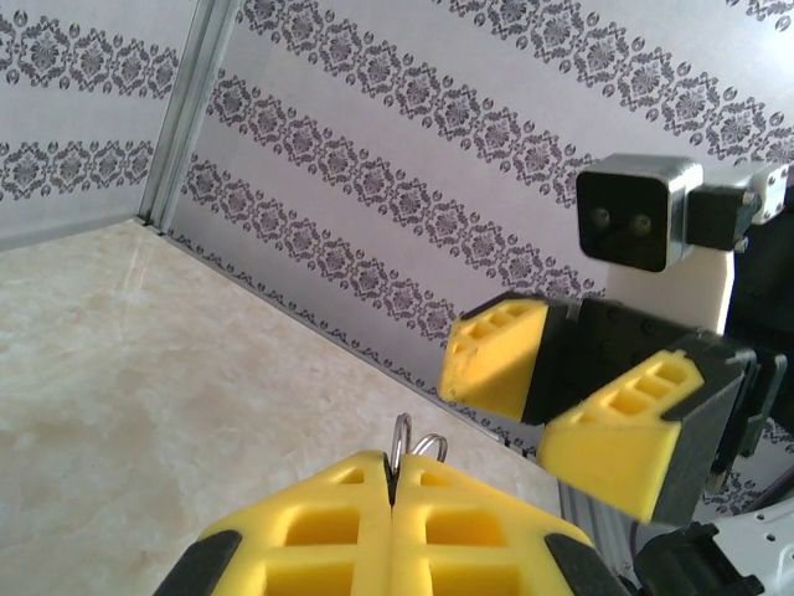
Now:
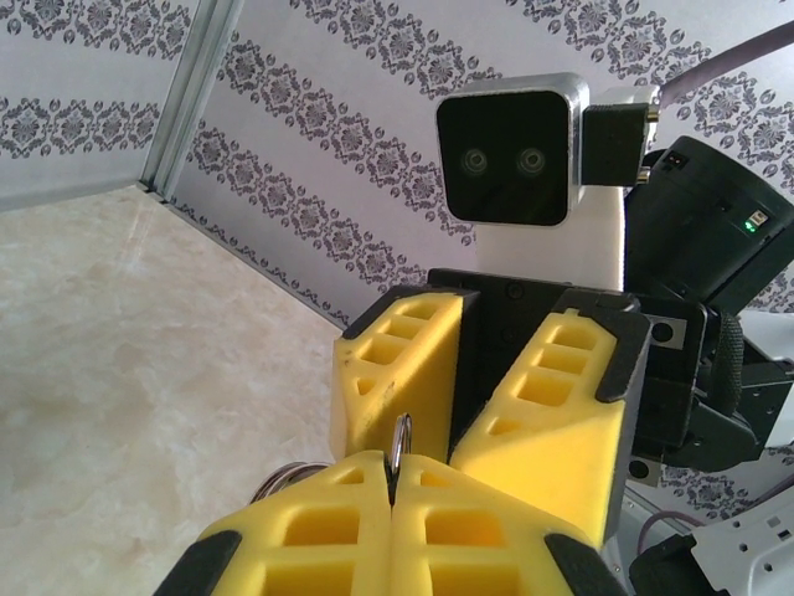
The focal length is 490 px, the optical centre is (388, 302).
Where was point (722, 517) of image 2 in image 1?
[732, 510]
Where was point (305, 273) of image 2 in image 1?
[302, 294]
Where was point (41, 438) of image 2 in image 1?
[48, 460]
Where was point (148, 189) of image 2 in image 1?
[145, 222]
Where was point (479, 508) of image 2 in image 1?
on the gripper
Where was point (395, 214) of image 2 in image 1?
[384, 230]
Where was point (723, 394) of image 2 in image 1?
hidden
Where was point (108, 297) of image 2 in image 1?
[109, 325]
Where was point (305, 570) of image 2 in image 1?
on the gripper
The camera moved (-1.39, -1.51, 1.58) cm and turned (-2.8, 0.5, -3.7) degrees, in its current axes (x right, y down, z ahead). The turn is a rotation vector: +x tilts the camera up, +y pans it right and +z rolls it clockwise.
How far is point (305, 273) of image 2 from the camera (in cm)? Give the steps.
Same point in image 1: (302, 294)
Lens distortion: small
Corrected for the turn = (302, 294) rotated by (2.8, -0.5, 3.7) degrees = (299, 264)
Disparity in y = 264 - 273 = -9 px, too small to triangulate
Estimated depth ≈ 76.2 cm
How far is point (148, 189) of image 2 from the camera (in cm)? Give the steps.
Same point in image 1: (145, 222)
Lens distortion: small
Corrected for the turn = (145, 222) rotated by (2.8, -0.5, 3.7) degrees = (144, 181)
Disparity in y = 181 - 189 = -8 px, too small to triangulate
Estimated depth ≈ 74.9 cm
